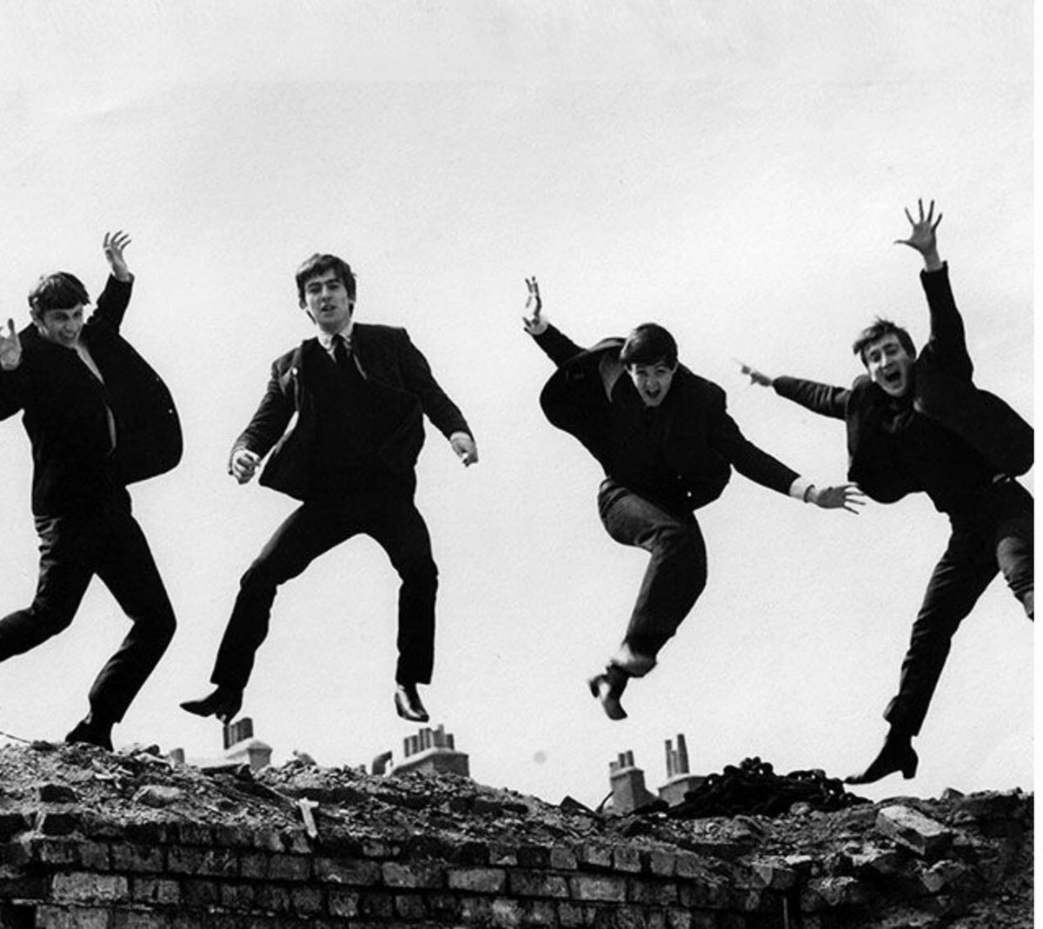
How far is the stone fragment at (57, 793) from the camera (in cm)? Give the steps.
Edge pixels: (37, 792), (76, 794)
Physical span ≈ 19.9 cm
Apparent span = √((76 - 37)² + (794 - 792)²) = 39 px
Focal length ≈ 2200 px
Distance = focal length · physical span / apparent span = 2200 · 19.9 / 39 = 1122.6 cm
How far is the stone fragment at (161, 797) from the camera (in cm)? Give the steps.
Edge pixels: (133, 796), (182, 796)
Physical span ≈ 25.5 cm
Apparent span = 182 - 133 = 49 px
Distance = focal length · physical span / apparent span = 2200 · 25.5 / 49 = 1144.9 cm
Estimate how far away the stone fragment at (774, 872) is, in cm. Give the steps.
Edge pixels: (753, 873), (798, 873)
Physical span ≈ 25.7 cm
Apparent span = 798 - 753 = 45 px
Distance = focal length · physical span / apparent span = 2200 · 25.7 / 45 = 1256.4 cm
